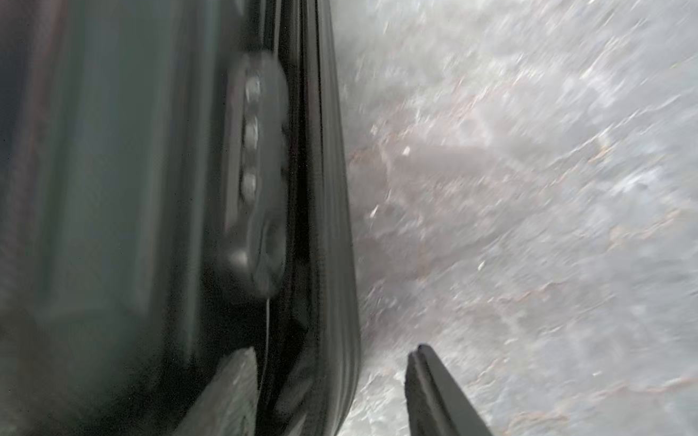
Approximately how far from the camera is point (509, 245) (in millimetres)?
229

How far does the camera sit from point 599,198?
0.226 metres

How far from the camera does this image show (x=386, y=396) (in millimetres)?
221

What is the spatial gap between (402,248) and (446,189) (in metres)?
0.049

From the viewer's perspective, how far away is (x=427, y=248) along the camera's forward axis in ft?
0.785

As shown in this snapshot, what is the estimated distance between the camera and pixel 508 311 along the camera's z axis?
0.220 m

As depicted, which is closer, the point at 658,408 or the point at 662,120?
the point at 658,408

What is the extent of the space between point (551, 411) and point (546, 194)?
113 millimetres

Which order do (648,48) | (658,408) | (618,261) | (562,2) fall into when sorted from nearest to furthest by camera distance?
(658,408) < (618,261) < (648,48) < (562,2)

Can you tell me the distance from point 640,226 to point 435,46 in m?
0.178

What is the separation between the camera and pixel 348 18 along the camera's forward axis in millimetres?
308

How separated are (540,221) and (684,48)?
151 millimetres

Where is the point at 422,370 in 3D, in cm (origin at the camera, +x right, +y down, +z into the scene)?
(1.7, 3.3, 9.0)

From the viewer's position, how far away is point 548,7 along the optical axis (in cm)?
26.9

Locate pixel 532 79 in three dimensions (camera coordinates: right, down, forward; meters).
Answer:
(0.132, -0.094, 0.256)

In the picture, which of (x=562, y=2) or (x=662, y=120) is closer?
(x=662, y=120)

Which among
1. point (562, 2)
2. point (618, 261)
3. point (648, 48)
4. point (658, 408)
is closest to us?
point (658, 408)

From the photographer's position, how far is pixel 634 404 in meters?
0.197

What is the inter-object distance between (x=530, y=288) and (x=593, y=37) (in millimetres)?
178

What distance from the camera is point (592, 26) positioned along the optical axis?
0.257 meters

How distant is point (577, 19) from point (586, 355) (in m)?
0.217

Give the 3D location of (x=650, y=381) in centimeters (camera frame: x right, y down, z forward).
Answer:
(15.2, 7.6, 19.8)

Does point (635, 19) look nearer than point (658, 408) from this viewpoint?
No
